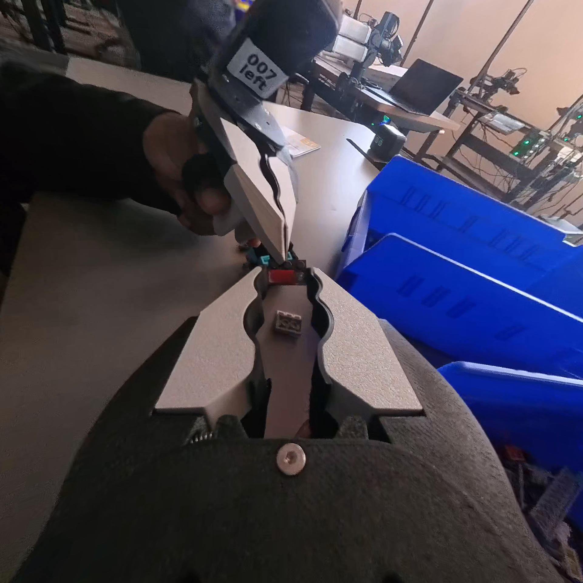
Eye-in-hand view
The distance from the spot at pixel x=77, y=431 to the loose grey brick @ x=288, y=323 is 0.15 m.
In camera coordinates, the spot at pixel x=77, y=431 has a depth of 0.14 m.
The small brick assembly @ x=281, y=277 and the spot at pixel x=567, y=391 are 0.17 m apart.
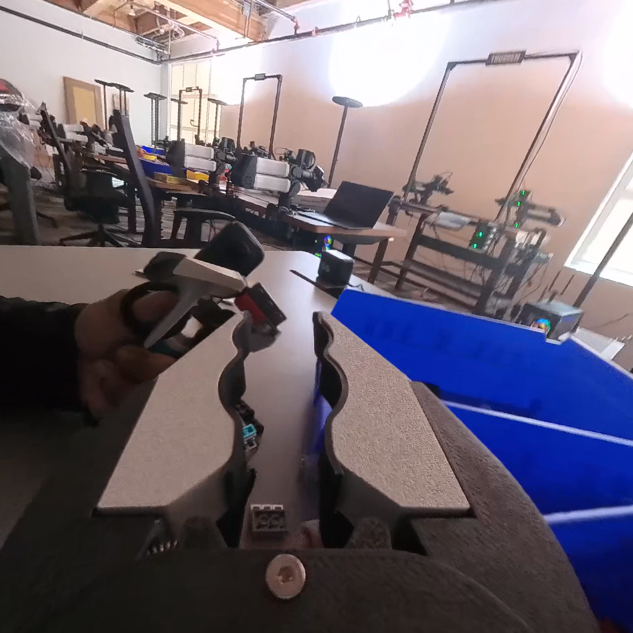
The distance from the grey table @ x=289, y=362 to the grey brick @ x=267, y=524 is 0.23 m.
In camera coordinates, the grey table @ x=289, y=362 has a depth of 0.42 m.
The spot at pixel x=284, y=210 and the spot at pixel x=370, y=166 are 3.42 m apart.
